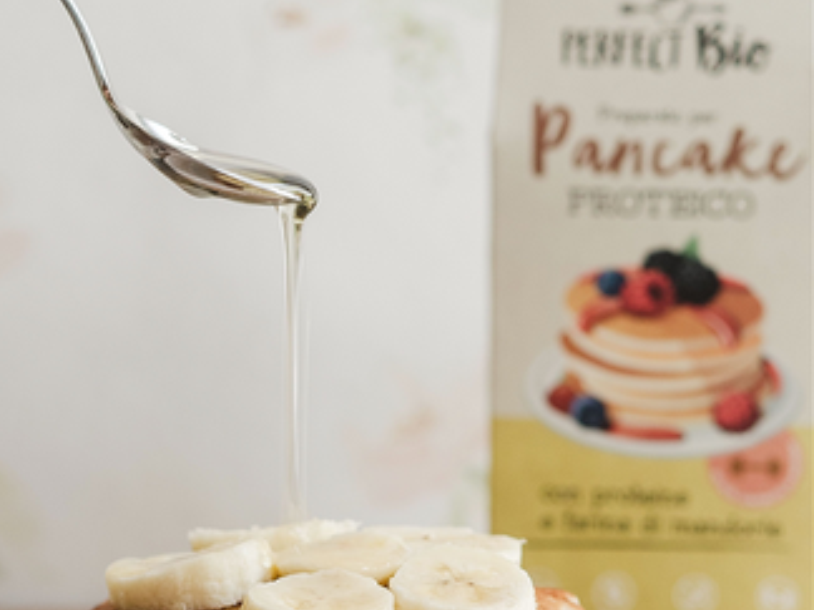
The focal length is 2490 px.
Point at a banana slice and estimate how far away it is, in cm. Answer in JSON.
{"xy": [189, 578], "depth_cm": 51.9}
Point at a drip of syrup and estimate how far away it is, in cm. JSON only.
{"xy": [295, 360], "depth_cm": 55.6}
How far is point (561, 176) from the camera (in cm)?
69.0
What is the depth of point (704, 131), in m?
0.69
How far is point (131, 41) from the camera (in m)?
0.83
